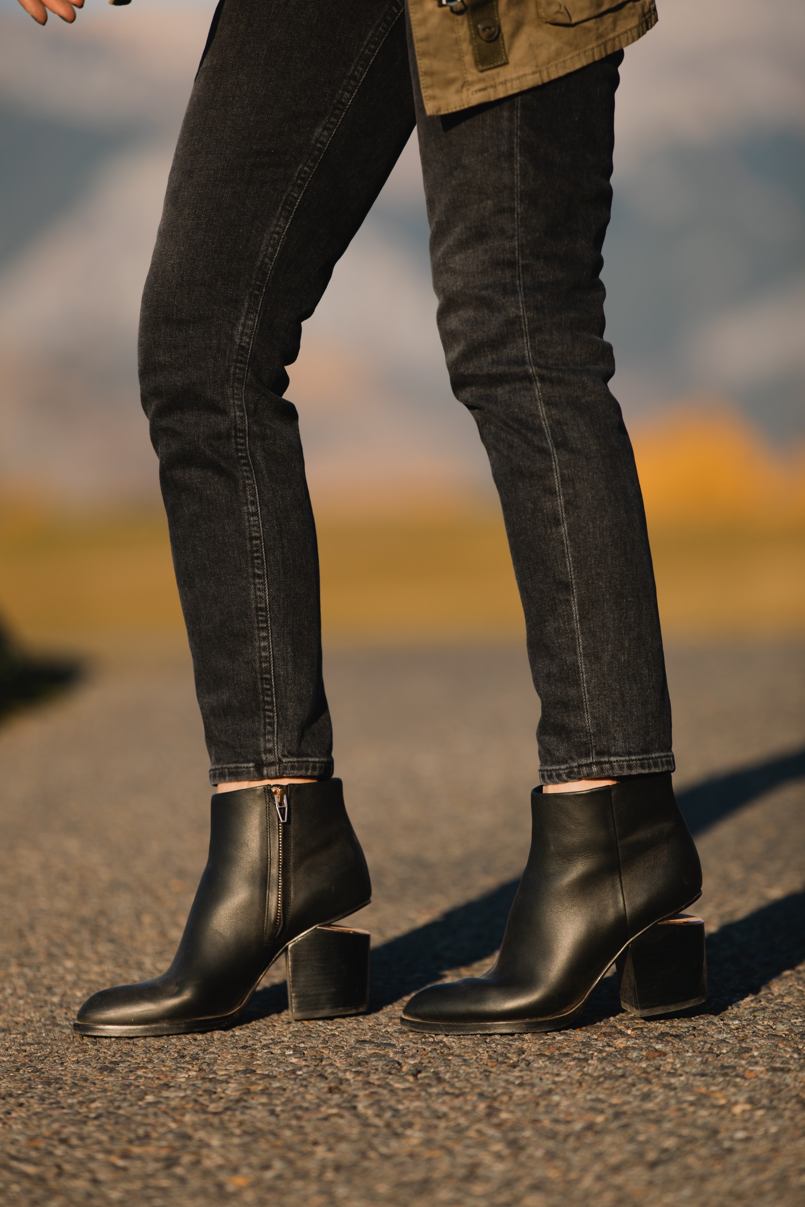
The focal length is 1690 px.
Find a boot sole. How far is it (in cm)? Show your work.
Location: (196, 1024)
Edge pixels: (77, 1033), (370, 903)
Apparent size = sqrt((370 - 77)^2 + (1033 - 903)^2) = 321 px
True size ≈ 27.1 cm
Distance from the camera = focal length * true size / apparent size = 1690 * 27.1 / 321 = 142.7 cm
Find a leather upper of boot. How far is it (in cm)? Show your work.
Location: (250, 903)
Edge pixels: (139, 1024), (342, 789)
Apparent size = sqrt((342 - 139)^2 + (1024 - 789)^2) = 311 px
True size ≈ 26.4 cm
Distance from the camera = focal length * true size / apparent size = 1690 * 26.4 / 311 = 143.5 cm
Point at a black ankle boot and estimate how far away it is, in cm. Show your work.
Location: (583, 914)
Edge pixels: (472, 1032), (680, 812)
Apparent size = sqrt((680 - 472)^2 + (1032 - 812)^2) = 303 px
True size ≈ 24.6 cm
Distance from the camera = focal length * true size / apparent size = 1690 * 24.6 / 303 = 137.2 cm
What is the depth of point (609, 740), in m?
1.36
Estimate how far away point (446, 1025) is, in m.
1.40
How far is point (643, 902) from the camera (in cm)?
138.2
